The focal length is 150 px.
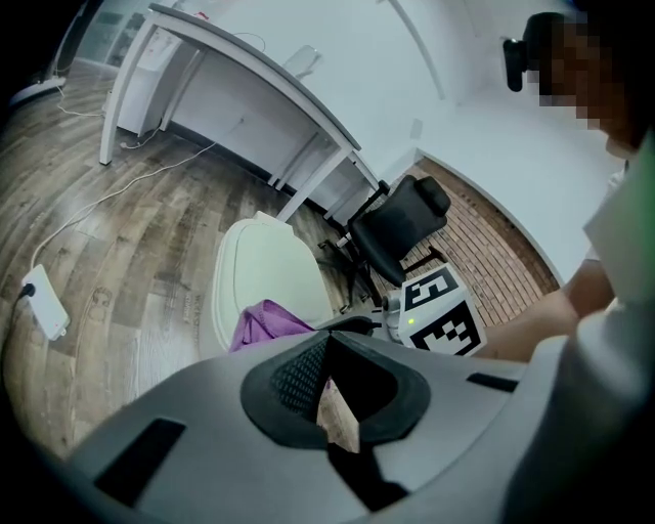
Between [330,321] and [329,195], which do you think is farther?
[329,195]

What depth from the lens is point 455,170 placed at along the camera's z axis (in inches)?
43.25

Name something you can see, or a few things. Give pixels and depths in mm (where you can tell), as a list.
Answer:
- cloth [263,326]
- bin [261,279]: 226 mm
- white desk [268,75]

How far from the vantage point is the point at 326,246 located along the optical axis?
148.7 cm

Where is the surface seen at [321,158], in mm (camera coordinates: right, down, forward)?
(-61, -954, 1362)

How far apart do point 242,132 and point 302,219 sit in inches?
37.55

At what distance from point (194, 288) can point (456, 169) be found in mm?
2021

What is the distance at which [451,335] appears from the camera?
0.311 feet

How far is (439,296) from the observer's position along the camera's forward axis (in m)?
0.109

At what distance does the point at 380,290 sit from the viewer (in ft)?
4.835

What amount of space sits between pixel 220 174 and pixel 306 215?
2.946 ft

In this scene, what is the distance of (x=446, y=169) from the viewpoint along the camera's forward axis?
1.247m

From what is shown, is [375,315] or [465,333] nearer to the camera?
[465,333]

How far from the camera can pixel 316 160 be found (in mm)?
1369

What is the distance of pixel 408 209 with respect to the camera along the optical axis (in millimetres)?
1132

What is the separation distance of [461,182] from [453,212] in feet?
1.122

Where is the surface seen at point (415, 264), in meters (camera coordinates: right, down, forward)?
(0.624, 0.060, 1.032)

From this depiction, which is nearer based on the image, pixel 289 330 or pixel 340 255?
pixel 289 330
